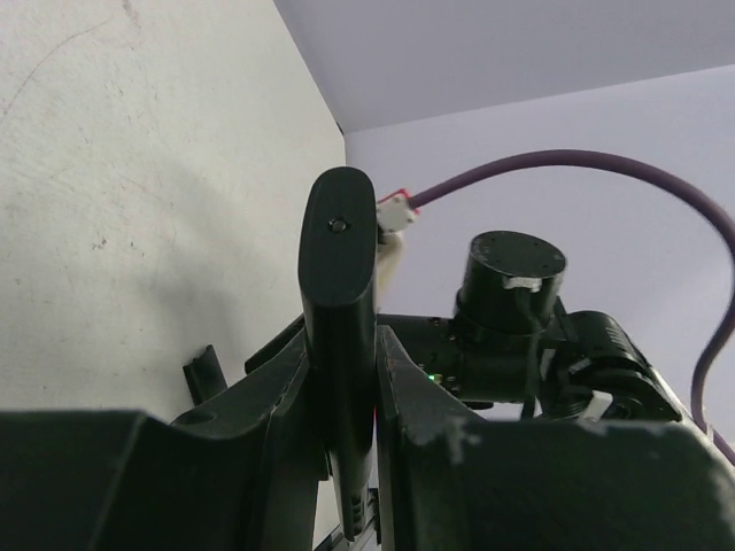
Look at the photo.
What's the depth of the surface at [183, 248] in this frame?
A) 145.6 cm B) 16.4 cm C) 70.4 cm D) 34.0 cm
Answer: D
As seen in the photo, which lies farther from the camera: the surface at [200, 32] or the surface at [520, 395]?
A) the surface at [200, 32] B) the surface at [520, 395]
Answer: A
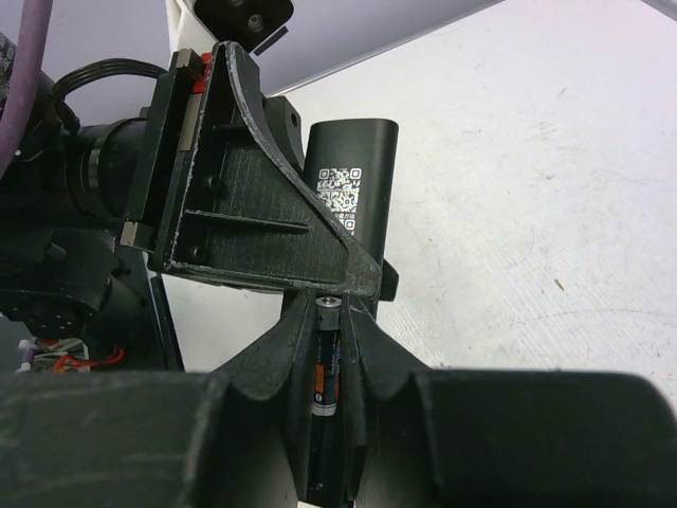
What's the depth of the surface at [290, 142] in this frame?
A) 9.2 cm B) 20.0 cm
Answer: B
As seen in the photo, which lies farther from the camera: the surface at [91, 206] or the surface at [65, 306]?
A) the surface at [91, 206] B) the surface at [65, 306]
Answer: B
